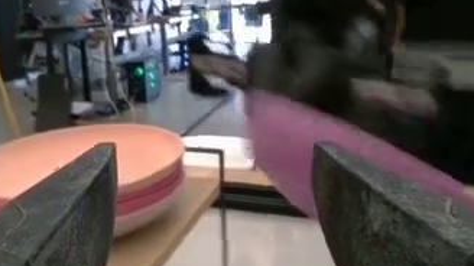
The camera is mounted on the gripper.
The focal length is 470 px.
- fingertip plane to the salmon pink plate near column 16, row 165: 29.9cm
- L/R of the salmon pink plate near column 16, row 165 w.r.t. gripper: Left
